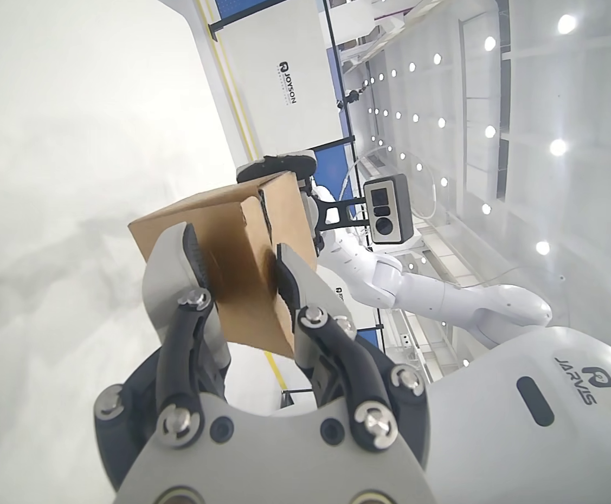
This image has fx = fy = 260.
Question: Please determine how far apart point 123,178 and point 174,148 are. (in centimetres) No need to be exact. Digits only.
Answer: 14

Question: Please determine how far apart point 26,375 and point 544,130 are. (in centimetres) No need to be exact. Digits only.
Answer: 525

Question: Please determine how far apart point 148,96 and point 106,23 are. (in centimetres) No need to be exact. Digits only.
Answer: 9

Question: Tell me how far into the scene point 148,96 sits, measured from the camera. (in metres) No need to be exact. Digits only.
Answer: 0.34

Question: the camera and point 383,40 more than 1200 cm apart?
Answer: No.

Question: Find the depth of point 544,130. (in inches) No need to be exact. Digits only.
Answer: 143

